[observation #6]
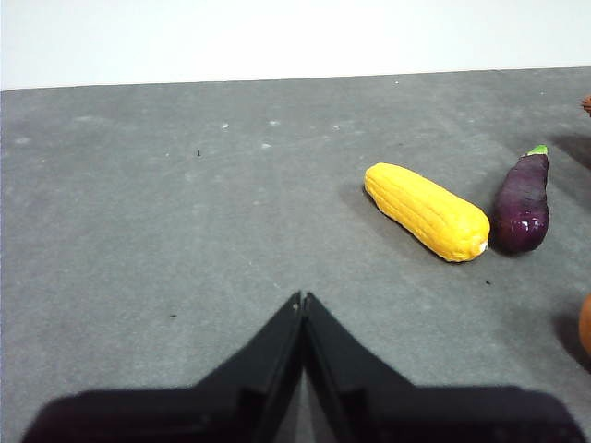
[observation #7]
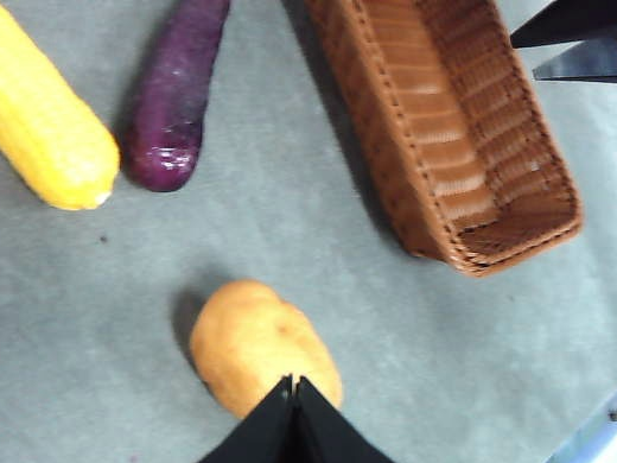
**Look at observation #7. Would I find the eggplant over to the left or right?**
left

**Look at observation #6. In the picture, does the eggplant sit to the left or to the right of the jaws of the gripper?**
right

